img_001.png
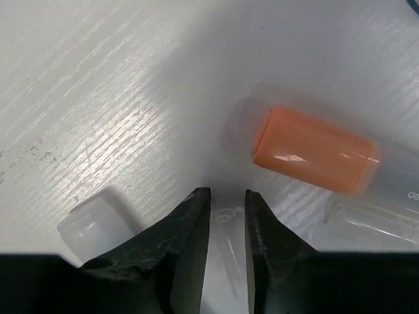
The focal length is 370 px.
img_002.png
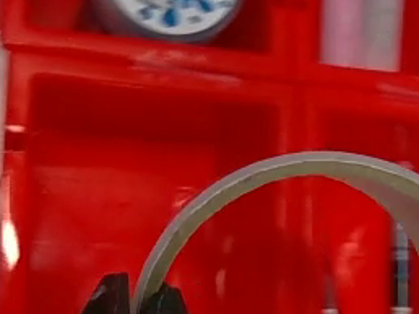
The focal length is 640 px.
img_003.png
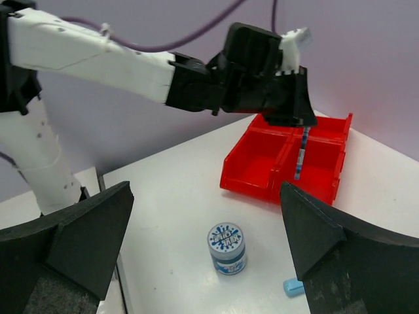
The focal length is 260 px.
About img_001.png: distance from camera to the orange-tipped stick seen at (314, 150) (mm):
126
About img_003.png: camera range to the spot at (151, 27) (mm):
649
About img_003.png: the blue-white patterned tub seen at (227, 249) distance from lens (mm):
421
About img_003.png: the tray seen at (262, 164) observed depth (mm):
670
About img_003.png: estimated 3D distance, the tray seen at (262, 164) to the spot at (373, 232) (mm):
599
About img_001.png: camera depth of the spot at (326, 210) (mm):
152
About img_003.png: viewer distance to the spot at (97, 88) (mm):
663
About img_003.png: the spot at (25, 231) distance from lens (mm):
75
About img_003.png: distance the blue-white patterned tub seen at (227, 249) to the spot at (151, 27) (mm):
562
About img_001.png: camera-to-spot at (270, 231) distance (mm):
96
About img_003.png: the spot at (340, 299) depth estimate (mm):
77
